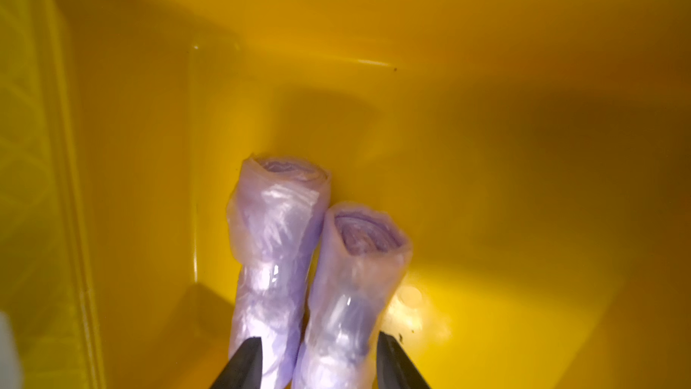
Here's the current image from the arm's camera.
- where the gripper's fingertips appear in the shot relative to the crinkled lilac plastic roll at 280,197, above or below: below
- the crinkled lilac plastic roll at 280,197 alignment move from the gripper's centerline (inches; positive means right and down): (-0.6, -2.0)
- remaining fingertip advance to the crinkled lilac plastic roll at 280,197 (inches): 0.7
